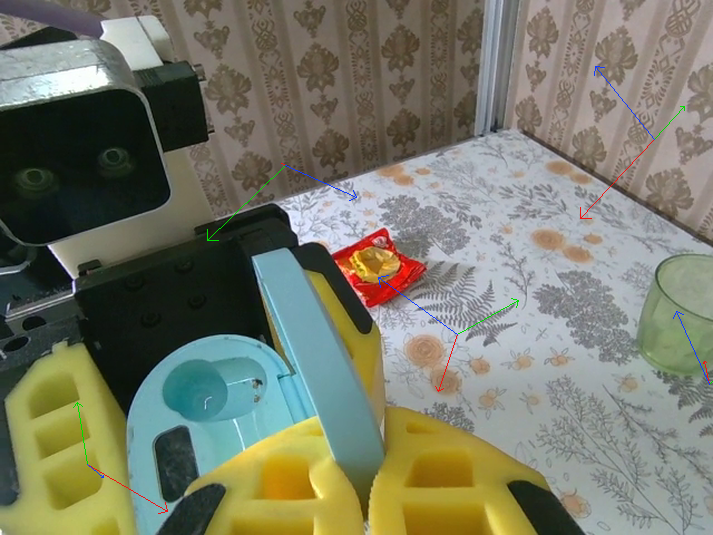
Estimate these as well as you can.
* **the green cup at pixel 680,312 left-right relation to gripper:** right
